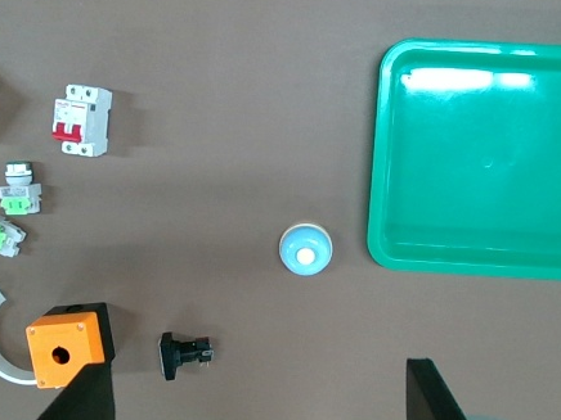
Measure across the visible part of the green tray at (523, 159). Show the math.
Real size ≈ 26.4 cm
Opposite edges: (519, 277), (532, 45)
Size in the image = √((532 − 519)² + (277 − 45)²) = 232 px
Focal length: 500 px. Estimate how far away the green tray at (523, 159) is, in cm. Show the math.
Depth = focal length × real size / size in the image = 500 × 26.4 / 232 = 56.9 cm
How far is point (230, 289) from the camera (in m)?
0.625
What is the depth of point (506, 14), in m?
0.560
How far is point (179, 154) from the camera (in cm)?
60.1
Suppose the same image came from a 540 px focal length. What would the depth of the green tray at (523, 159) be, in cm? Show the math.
Depth = focal length × real size / size in the image = 540 × 26.4 / 232 = 61.4 cm
